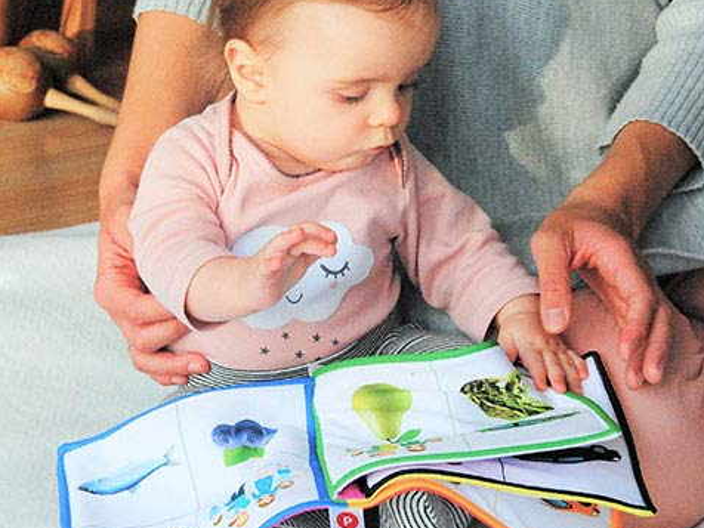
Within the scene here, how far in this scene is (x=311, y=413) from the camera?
1.07 meters

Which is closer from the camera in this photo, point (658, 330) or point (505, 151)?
point (658, 330)

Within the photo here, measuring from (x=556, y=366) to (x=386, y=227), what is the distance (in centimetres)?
18

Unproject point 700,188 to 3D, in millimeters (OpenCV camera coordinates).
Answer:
(319, -69, 1241)

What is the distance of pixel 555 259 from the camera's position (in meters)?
1.05

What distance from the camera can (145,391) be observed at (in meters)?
1.27

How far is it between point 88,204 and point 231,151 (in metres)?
0.99

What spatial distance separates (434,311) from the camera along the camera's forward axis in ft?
4.15

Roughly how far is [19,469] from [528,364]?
1.44 feet

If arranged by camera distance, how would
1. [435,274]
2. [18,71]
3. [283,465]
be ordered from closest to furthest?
1. [283,465]
2. [435,274]
3. [18,71]

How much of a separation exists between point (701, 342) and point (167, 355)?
47 centimetres

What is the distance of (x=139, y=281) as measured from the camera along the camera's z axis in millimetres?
1182

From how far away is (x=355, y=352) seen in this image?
3.82ft

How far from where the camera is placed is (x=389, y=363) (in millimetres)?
1091

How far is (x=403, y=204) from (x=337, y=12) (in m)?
0.20

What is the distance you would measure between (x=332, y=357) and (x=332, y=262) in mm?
92

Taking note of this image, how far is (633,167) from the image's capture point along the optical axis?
1172 mm

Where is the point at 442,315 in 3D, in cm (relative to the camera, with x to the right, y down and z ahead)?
(8, 5, 126)

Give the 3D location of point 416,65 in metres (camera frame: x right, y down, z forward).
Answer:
(0.05, -0.16, 1.06)

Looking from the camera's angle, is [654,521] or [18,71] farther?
[18,71]

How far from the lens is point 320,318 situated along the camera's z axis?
1133 millimetres

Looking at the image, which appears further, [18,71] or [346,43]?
[18,71]

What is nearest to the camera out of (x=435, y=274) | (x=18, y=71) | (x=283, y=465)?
(x=283, y=465)
